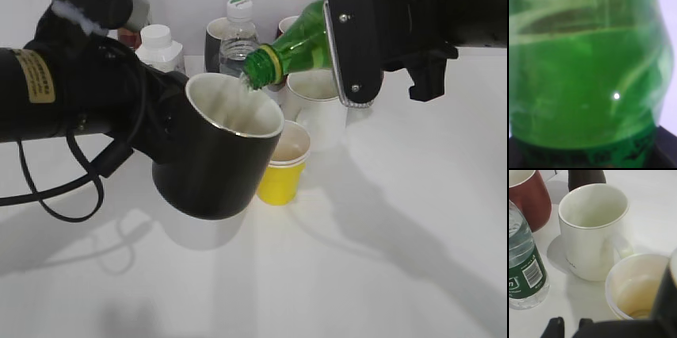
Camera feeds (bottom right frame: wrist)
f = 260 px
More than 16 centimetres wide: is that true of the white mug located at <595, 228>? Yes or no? no
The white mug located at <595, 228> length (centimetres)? 11.7 centimetres
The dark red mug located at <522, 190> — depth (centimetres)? 36.2 centimetres
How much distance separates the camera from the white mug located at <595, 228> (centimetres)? 26.7 centimetres
